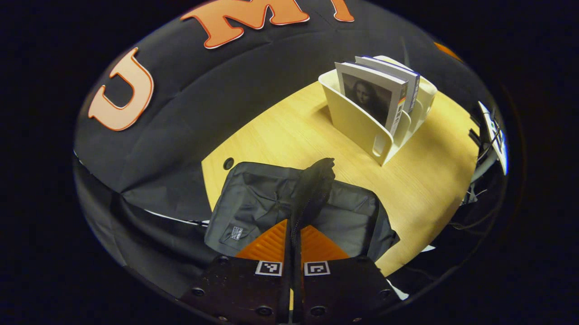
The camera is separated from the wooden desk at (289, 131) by 20.4 inches.
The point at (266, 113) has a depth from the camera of 23.8 inches.
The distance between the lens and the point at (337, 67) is 10.0 inches.
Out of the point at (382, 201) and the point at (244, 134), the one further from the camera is the point at (244, 134).
